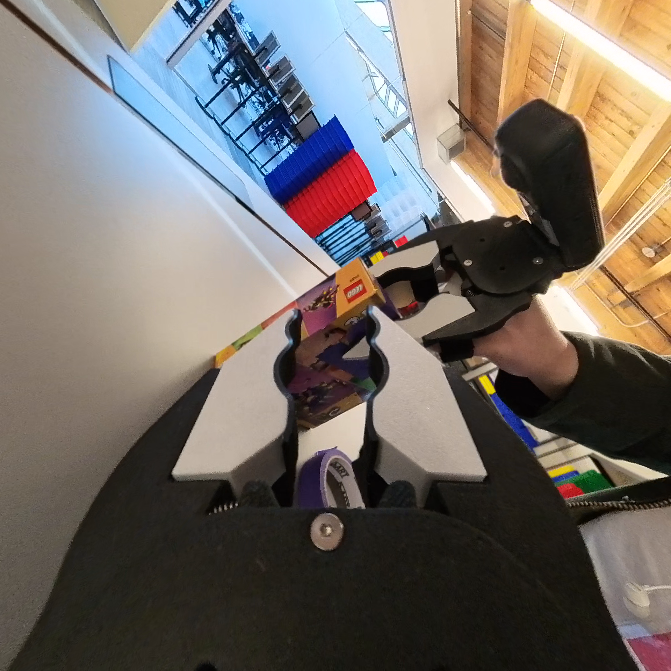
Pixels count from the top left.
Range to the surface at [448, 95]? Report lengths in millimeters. I'd estimate 4548 millimeters.
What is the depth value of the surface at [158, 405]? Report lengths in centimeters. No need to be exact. 19 centimeters, roughly.
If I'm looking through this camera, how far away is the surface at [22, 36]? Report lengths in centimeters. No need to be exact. Around 25 centimeters.
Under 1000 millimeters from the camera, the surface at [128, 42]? No.
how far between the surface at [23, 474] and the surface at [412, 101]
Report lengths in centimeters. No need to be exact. About 582 centimeters apart.
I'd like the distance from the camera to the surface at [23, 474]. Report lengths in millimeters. Estimated at 120 millimeters.
